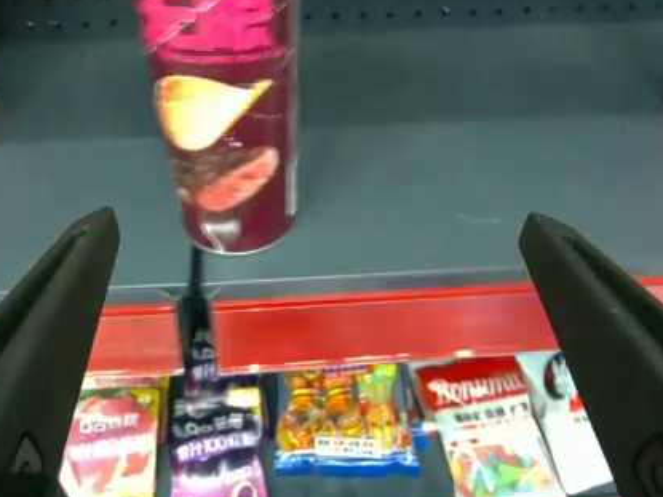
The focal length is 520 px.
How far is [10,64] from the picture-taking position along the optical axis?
39.6 cm

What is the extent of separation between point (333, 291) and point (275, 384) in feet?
1.330

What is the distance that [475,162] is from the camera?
0.345 meters

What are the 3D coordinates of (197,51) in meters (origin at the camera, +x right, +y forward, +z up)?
(-0.051, 0.197, 0.076)

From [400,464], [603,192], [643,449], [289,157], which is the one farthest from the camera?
[400,464]

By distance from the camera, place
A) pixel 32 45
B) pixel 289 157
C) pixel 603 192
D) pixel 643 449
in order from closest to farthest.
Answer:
pixel 643 449 → pixel 289 157 → pixel 603 192 → pixel 32 45

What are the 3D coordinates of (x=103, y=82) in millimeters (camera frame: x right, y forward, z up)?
(-175, 387, 127)

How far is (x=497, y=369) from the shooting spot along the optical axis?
25.90 inches

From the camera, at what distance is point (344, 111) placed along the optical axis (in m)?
0.380

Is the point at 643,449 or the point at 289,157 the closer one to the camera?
the point at 643,449

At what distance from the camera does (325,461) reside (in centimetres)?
58.3

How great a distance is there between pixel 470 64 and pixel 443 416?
0.395m

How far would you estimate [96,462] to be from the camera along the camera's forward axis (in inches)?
22.20

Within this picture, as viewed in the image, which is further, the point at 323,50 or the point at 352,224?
the point at 323,50

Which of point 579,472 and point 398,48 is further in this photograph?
point 579,472

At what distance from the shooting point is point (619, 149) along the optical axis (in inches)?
14.34

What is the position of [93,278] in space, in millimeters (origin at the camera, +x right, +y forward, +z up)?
(-51, 108, -7)

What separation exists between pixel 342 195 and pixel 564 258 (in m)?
0.210

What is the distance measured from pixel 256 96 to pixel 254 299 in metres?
0.098

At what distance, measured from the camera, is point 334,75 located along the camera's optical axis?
414 millimetres

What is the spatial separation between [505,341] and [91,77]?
348 millimetres

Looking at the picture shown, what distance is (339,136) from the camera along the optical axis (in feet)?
1.171

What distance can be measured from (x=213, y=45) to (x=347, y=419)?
0.502 m
